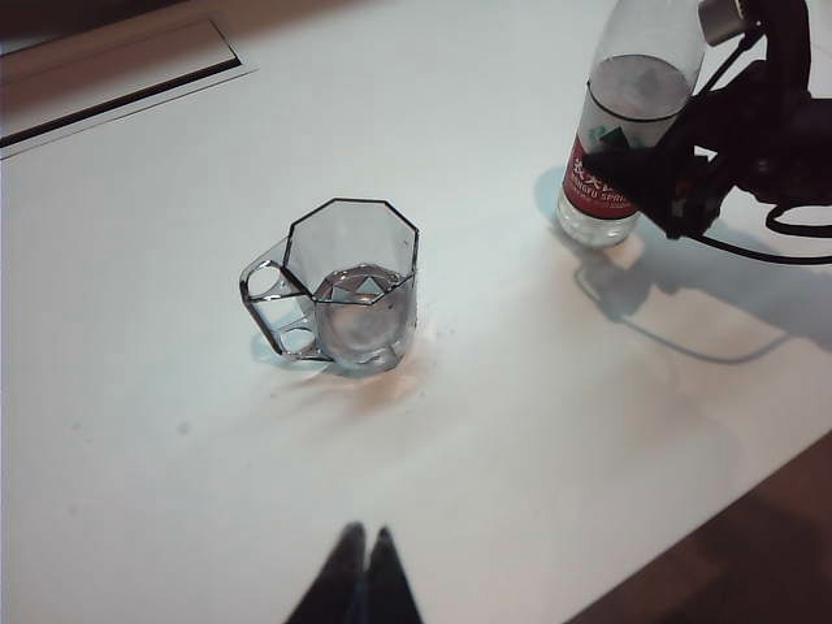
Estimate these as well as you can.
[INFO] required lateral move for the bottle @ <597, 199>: right
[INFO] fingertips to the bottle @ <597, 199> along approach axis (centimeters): 35.0
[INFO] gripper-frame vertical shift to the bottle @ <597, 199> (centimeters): down by 5.5
